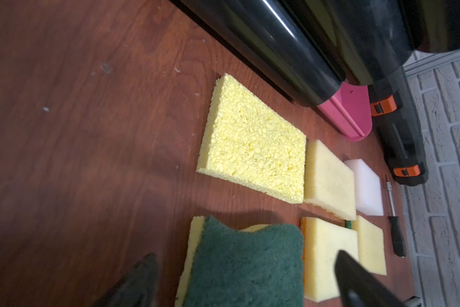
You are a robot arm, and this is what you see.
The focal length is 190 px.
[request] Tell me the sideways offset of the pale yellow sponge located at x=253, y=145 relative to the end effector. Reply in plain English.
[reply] My estimate is 4 mm to the right.
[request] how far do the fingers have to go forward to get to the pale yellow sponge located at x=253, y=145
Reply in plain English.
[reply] 82 mm.
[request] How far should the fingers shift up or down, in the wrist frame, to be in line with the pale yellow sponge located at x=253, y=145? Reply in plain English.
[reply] Jog 19 mm up.
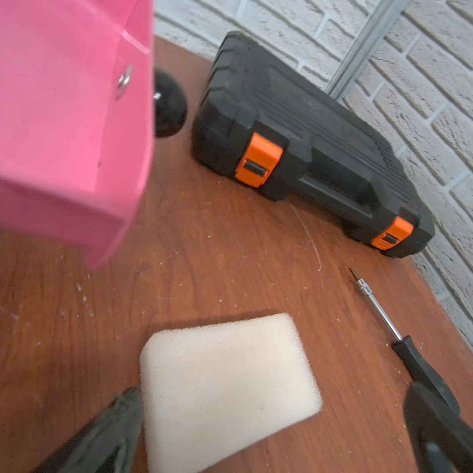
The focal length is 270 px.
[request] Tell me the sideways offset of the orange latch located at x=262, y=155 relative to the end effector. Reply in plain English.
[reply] My estimate is 15 mm to the left.
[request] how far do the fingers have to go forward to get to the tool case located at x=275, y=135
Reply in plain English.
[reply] 243 mm.
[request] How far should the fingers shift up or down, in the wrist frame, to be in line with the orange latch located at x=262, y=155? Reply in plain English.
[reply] Jog 39 mm up.
